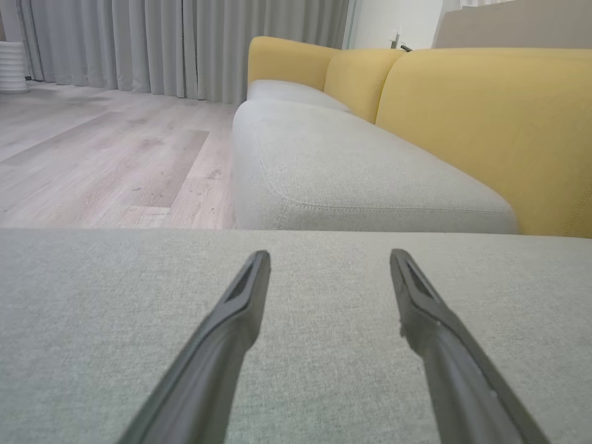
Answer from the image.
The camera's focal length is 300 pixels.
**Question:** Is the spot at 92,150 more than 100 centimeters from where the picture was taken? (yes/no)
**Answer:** Yes.

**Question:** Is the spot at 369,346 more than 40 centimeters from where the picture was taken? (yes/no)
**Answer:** No.

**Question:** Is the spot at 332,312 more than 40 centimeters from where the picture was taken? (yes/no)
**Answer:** No.

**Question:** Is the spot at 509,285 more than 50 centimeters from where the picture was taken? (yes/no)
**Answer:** No.

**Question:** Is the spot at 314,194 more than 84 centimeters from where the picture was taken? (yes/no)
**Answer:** No.

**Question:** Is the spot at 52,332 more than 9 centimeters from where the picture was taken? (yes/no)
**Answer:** Yes.

